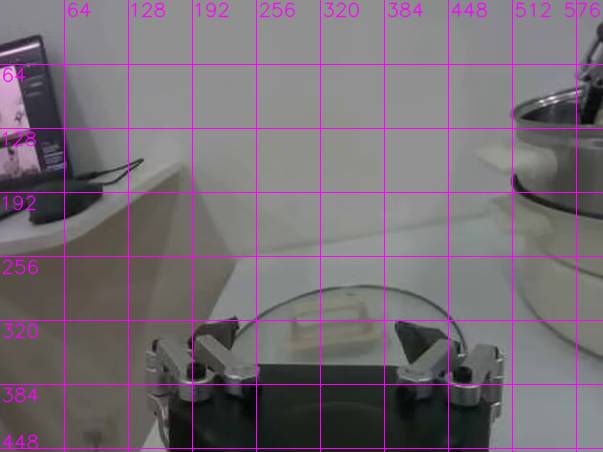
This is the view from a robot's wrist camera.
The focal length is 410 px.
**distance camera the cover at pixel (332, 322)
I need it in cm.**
43.4 centimeters from the camera.

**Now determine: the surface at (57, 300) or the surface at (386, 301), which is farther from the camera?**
It would be the surface at (57, 300).

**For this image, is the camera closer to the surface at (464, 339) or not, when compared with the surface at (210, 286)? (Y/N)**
Y

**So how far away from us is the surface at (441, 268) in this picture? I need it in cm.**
I'd estimate 59.0 centimeters.

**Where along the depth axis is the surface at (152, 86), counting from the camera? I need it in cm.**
About 70.7 centimeters from the camera.

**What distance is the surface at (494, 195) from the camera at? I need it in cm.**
It's 70.6 centimeters away.

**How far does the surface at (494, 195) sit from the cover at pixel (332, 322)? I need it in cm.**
Roughly 43.8 centimeters.

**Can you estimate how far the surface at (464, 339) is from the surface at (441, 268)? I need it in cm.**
Roughly 16.0 centimeters in a straight line.

